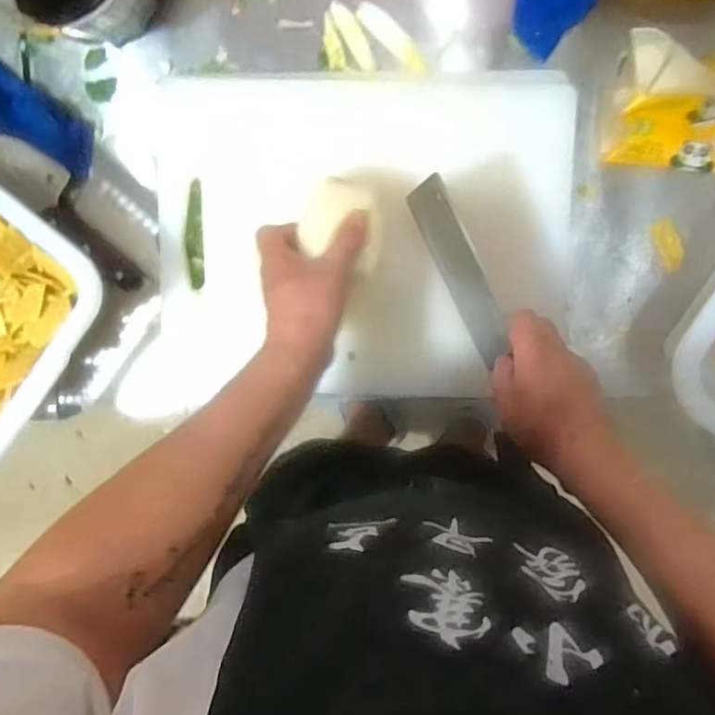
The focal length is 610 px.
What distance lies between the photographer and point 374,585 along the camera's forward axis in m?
0.285

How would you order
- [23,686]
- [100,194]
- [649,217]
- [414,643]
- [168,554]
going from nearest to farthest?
[414,643], [23,686], [168,554], [649,217], [100,194]

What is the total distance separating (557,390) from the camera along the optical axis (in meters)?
0.440

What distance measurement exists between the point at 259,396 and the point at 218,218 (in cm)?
25.4

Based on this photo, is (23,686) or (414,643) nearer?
(414,643)

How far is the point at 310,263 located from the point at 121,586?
26.4cm

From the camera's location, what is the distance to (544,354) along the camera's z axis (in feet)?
1.483

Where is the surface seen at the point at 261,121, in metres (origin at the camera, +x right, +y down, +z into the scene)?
(-0.090, -0.231, 0.602)

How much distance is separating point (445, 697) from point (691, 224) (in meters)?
0.522

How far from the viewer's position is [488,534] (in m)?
0.349

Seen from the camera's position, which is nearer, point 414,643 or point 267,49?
point 414,643

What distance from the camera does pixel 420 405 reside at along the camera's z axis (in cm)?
142.2

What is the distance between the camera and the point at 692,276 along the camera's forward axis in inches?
22.70

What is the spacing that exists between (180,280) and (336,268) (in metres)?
0.203

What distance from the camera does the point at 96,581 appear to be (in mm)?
347

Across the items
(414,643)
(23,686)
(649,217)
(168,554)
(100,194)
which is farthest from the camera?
(100,194)

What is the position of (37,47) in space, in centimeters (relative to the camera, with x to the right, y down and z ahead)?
(-31.3, -30.8, 63.1)

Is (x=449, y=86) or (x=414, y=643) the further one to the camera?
(x=449, y=86)

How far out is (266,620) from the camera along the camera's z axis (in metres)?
0.267

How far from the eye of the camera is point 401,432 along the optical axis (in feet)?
4.652

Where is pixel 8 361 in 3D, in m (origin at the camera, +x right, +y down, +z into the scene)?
(-0.331, 0.002, 0.617)

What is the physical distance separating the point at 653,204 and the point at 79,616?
1.878 ft

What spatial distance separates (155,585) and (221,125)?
0.420 m
